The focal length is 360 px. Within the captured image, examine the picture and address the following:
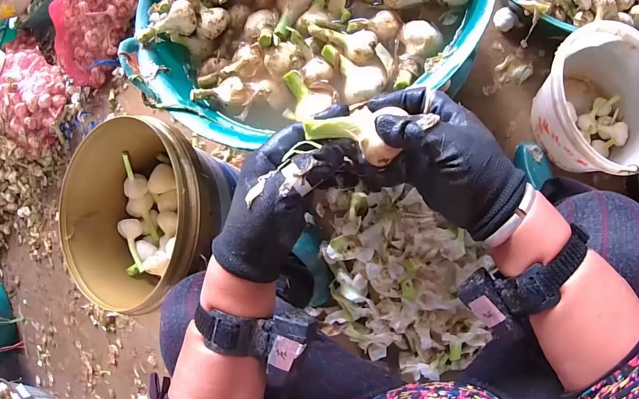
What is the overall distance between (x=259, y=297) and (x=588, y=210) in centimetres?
30.9

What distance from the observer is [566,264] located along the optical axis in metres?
0.211

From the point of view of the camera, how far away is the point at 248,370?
28.3 cm

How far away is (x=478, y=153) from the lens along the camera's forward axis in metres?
0.228

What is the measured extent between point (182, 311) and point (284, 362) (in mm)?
132

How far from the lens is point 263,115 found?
0.471 metres

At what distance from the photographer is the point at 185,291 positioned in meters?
0.371

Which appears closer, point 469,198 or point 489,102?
point 469,198

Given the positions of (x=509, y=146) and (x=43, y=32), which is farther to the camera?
(x=43, y=32)

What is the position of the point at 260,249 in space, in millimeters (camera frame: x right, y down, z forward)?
(-45, 39, 276)

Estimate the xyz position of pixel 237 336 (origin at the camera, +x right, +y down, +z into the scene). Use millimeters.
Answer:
(-67, 111, 274)

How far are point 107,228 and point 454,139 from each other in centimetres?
63.8

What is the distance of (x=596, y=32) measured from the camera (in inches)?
17.16

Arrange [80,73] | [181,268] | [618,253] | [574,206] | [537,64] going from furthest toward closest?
[80,73] → [537,64] → [181,268] → [574,206] → [618,253]

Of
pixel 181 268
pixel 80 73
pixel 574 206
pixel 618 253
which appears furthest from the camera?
pixel 80 73

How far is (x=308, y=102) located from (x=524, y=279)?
0.329 meters

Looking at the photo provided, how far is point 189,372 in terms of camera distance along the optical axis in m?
0.273

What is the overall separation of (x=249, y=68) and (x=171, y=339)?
0.360m

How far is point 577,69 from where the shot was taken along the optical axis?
1.987ft

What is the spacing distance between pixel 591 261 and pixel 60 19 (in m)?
1.355

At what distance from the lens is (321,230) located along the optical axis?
0.759 m

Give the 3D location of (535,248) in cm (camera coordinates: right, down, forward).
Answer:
(14.9, 3.7, 21.9)

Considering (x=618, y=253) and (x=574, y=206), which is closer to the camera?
(x=618, y=253)
